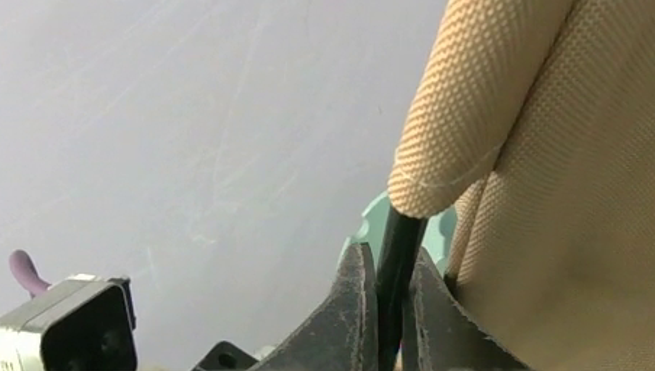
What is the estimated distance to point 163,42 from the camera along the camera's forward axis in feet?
2.13

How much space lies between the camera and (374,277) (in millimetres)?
117

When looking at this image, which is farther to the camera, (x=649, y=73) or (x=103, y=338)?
(x=103, y=338)

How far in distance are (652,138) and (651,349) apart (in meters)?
0.07

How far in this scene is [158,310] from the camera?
26.66 inches

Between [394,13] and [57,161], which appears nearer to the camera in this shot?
[57,161]

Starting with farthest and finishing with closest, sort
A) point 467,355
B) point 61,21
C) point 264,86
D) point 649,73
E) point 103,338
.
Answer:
point 264,86 → point 61,21 → point 103,338 → point 649,73 → point 467,355

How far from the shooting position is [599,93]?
0.10 metres

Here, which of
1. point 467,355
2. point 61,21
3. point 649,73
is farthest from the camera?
point 61,21

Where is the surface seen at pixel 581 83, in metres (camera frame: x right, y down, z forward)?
(0.043, -0.017, 0.100)

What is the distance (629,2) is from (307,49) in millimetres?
634

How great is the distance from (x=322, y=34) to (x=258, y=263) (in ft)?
0.88

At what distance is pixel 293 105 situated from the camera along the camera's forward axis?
2.334 feet

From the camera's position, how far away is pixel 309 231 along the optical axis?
736 millimetres

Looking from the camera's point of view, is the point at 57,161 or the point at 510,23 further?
the point at 57,161

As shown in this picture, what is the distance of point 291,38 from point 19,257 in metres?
0.35

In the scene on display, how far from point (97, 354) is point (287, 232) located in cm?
49.2

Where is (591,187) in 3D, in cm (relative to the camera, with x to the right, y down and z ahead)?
(5.4, 0.0, 12.2)

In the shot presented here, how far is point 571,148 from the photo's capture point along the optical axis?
110 mm

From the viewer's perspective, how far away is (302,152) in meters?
0.72

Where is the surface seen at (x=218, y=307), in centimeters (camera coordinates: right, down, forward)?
(-11.7, 13.4, 70.2)

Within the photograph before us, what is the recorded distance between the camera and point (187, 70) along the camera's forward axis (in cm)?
66.1

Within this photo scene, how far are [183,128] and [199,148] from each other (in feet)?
0.09
